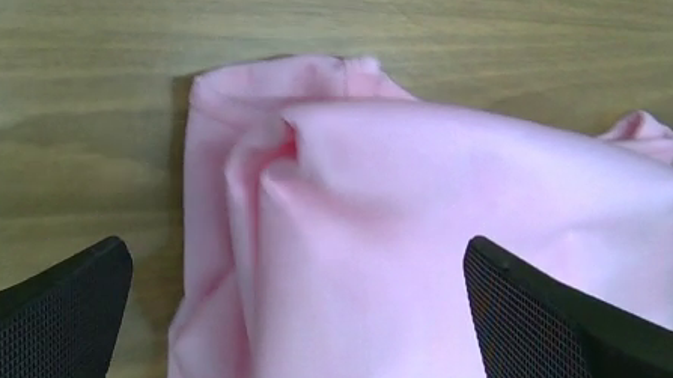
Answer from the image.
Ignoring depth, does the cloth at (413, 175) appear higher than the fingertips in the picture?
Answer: yes
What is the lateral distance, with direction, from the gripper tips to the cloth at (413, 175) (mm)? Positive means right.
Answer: 39
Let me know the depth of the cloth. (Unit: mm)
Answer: 207
